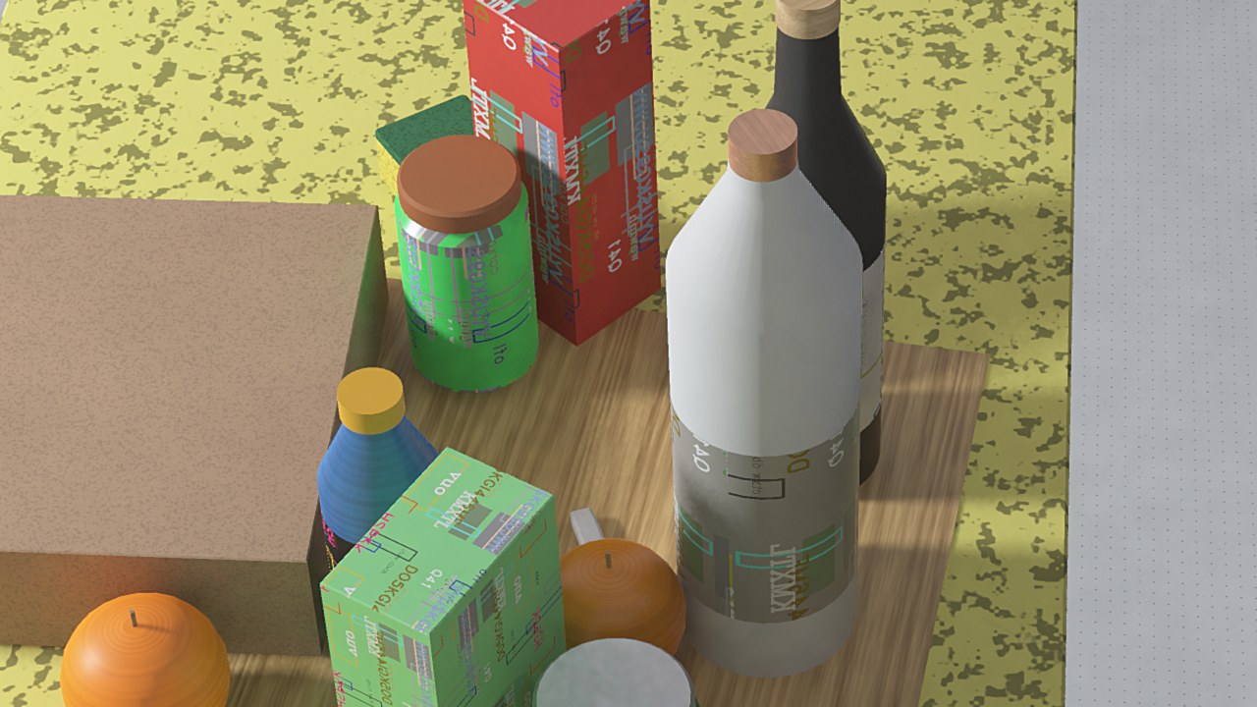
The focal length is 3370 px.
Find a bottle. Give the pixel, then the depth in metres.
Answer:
[765, 410], 1.504 metres

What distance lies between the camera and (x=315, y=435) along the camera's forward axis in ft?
5.455

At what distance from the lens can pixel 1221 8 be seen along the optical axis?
11.125 feet

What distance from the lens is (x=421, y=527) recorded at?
1490 mm

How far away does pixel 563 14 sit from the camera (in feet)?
5.507

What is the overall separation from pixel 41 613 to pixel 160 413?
11.5cm

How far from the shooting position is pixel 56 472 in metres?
1.651

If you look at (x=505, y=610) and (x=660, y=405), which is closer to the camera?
(x=505, y=610)

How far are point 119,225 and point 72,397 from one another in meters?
0.128

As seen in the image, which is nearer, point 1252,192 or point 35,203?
point 35,203

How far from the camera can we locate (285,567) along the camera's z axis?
1.607m

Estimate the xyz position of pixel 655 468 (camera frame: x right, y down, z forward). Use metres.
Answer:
(0.014, 0.059, 1.735)

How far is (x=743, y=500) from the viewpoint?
1.547 m

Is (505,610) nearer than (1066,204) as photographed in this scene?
Yes

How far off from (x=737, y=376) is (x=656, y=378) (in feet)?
0.959

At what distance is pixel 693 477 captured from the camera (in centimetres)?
155.8

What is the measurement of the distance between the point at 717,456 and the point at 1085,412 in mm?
1504

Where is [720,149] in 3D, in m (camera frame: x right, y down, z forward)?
(0.052, -0.116, 1.914)
